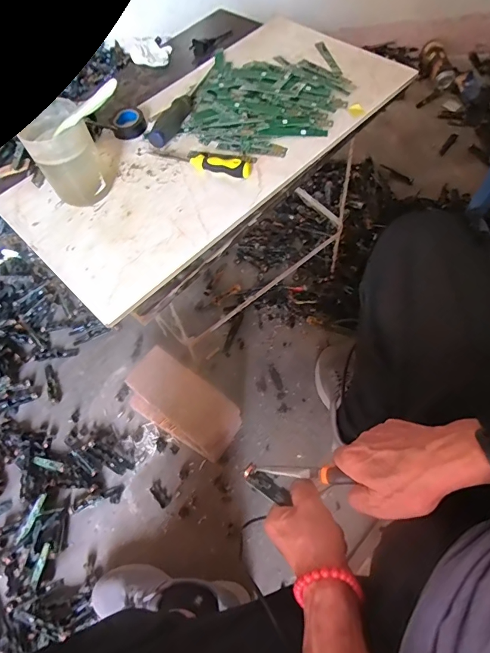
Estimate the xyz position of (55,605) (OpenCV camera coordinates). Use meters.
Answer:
(-0.322, 0.472, 0.682)

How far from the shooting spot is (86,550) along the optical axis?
730mm

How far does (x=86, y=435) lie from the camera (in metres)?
0.83

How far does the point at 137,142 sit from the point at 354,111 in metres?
0.31

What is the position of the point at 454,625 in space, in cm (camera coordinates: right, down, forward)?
(14.0, 19.9, 26.8)

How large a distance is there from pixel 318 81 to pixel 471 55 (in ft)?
2.76

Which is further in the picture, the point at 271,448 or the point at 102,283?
the point at 271,448

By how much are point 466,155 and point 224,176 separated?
2.697 ft

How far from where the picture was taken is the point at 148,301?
462 mm

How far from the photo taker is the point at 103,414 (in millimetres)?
852

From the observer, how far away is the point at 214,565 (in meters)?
0.70

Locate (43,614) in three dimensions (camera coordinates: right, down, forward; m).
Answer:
(-0.335, 0.480, 0.670)

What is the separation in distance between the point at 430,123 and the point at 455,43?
247 mm

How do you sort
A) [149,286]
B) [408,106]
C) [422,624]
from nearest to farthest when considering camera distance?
[422,624]
[149,286]
[408,106]

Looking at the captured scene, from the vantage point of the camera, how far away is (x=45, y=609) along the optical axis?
0.68 meters

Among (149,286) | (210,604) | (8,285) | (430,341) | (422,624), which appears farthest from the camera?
(8,285)

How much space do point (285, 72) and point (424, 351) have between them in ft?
1.52

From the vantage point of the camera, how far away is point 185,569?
0.70 metres

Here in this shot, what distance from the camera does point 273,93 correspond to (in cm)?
57.9

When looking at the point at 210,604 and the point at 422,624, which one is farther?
the point at 210,604

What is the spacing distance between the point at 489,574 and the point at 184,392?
0.57m

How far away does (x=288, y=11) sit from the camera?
117.5 cm

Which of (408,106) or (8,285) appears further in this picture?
(408,106)
